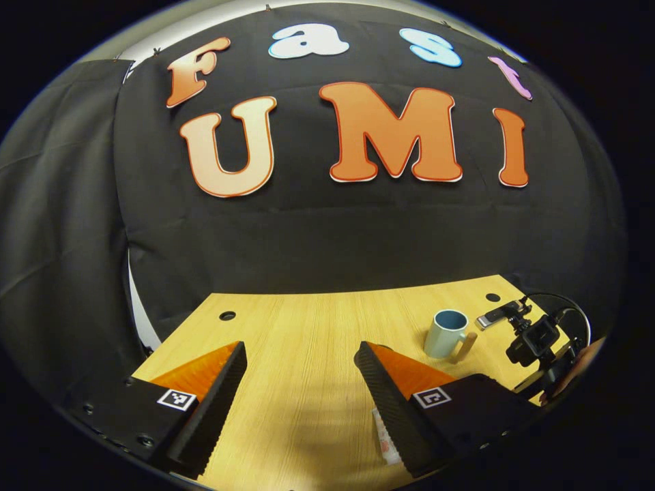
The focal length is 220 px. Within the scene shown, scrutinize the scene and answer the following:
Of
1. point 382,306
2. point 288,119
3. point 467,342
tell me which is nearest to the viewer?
point 467,342

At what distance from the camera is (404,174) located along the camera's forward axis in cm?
55.8

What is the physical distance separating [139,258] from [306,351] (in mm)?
773

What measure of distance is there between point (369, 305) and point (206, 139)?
0.75 metres

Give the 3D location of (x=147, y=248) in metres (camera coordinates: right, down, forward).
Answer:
(-0.687, 0.009, 0.632)

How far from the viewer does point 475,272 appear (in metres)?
0.68

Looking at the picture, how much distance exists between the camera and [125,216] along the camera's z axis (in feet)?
1.89

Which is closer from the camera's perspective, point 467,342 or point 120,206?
point 467,342

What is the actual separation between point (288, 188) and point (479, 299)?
70.8 centimetres

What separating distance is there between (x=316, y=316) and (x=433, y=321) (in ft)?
1.08

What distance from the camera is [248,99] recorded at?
1.511 feet

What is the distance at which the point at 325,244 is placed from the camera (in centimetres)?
64.0

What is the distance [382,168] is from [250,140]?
37.2 cm

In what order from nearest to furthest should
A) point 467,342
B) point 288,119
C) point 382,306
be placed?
point 467,342 → point 288,119 → point 382,306

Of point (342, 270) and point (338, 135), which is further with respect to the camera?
point (342, 270)

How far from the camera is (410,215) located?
60.5 cm

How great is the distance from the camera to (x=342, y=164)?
0.55 m

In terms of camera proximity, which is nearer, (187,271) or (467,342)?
(467,342)

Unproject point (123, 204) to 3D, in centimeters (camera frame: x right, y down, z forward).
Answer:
(-78.2, -19.2, 55.8)

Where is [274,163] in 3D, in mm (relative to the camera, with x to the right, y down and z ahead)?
(-138, -256, 544)

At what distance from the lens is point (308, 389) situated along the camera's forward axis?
1.134 ft

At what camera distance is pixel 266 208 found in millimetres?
594

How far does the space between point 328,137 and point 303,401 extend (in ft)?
2.28
